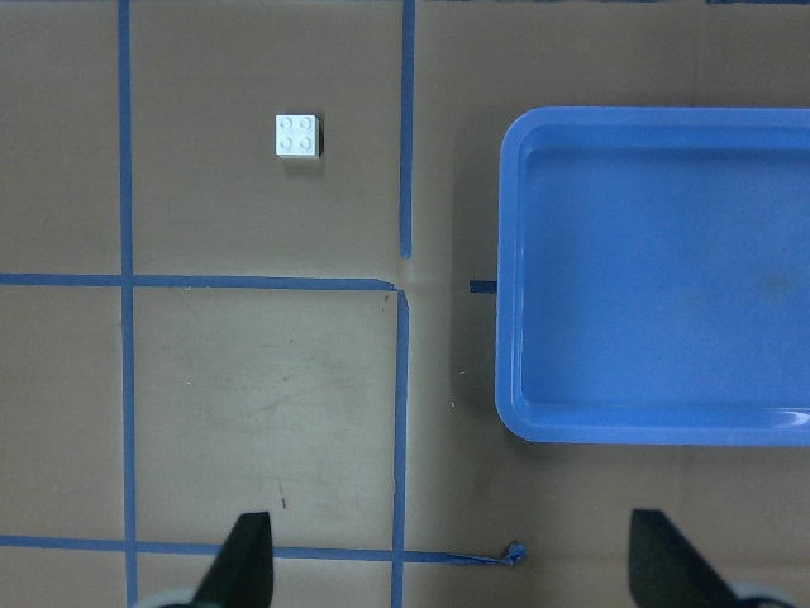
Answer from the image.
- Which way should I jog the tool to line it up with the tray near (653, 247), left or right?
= right
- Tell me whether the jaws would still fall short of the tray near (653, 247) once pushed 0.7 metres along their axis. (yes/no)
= No.
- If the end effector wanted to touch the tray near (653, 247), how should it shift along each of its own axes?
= 0.190 metres right, 0.069 metres up, 0.343 metres forward.
